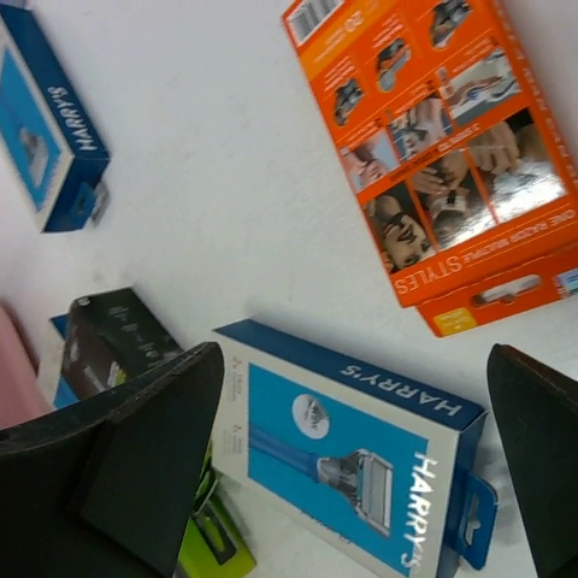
<question>For a viewer looking at a mirror reflection of this photo, which item sits on the right-hand side, the blue pack @ 361,450 or the lowest orange pack @ 463,177?</question>
<answer>the blue pack</answer>
<question>If I push the lowest orange pack @ 463,177 from its right side, will it move away from the centre or toward the centre of the photo?</question>
<answer>toward the centre</answer>
<question>If a level laser beam moves downward across the image from its top, which of the blue pack @ 361,450 or the lowest orange pack @ 463,177 does it cross first?</question>
<answer>the lowest orange pack</answer>
